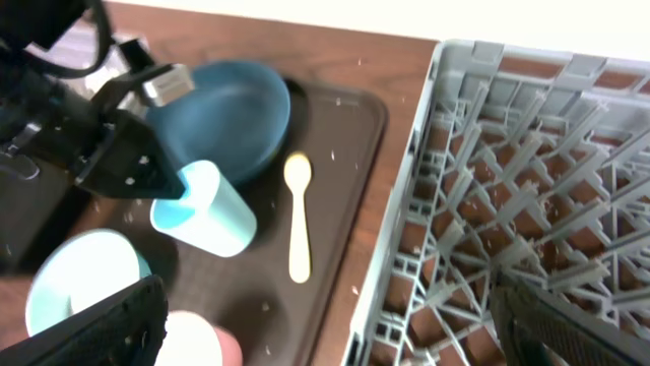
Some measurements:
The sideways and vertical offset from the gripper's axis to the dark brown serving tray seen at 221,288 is 11.2 cm to the left and 18.8 cm down.
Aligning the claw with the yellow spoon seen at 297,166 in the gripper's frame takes 3.4 cm to the left and 8.5 cm down.
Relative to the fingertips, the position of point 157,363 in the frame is lower.
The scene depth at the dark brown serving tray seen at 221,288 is 36.5 cm.
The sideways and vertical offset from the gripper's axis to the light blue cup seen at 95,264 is 25.8 cm to the left and 16.9 cm down.
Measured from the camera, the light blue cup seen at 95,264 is 37.1 cm away.
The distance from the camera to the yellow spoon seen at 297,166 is 41.9 cm.
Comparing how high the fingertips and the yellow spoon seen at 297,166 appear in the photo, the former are lower.
